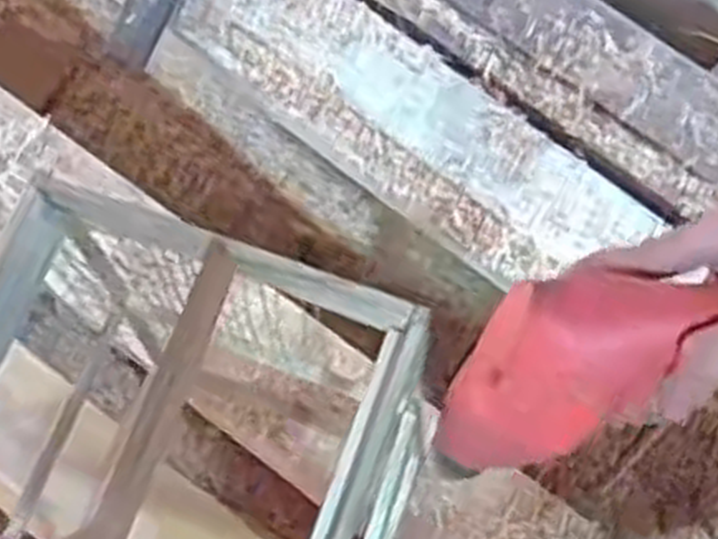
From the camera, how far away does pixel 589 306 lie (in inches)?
17.18

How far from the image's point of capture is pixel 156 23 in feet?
3.479

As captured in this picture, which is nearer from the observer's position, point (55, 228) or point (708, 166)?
point (55, 228)

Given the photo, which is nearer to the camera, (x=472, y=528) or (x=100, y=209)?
(x=100, y=209)

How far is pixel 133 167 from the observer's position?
1.236 metres

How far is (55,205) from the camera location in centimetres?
58.6

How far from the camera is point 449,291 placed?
53.83 inches

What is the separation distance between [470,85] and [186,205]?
15.55 inches

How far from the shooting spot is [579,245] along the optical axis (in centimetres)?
96.5

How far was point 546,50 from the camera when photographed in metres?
1.008

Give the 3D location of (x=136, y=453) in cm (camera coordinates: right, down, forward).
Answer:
(-10.7, 8.9, 52.1)

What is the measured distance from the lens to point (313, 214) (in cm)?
145.9

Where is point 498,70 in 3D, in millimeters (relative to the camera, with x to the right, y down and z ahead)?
(131, -185, 1014)

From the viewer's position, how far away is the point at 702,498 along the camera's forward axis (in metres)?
1.406

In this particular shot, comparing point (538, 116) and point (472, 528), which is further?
point (538, 116)

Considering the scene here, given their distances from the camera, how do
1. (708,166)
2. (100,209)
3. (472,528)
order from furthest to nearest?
(708,166)
(472,528)
(100,209)

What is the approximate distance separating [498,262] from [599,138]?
0.484ft

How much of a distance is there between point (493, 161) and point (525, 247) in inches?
3.45

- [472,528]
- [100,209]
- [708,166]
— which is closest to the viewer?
[100,209]

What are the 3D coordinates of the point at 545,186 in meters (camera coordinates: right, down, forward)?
(0.170, -0.075, 0.979)

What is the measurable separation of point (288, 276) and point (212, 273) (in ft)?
0.127

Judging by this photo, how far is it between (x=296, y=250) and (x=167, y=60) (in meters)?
0.335

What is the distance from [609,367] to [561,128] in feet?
1.901
